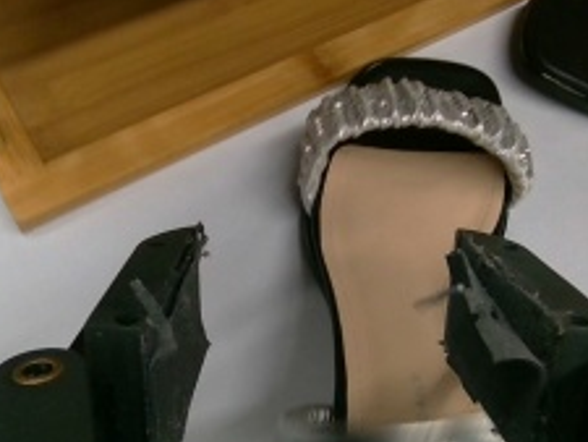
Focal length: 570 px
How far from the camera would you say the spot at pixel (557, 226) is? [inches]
About 10.4 in from the camera.

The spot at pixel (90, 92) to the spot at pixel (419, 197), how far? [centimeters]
approx 15.4 cm

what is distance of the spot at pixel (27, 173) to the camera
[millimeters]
The spot at pixel (27, 173) sits about 231 mm away.

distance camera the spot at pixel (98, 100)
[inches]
The depth is 10.1 in.

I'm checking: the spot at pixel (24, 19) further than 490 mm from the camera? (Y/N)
N

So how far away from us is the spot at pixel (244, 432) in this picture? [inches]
I'd say 8.1 in.

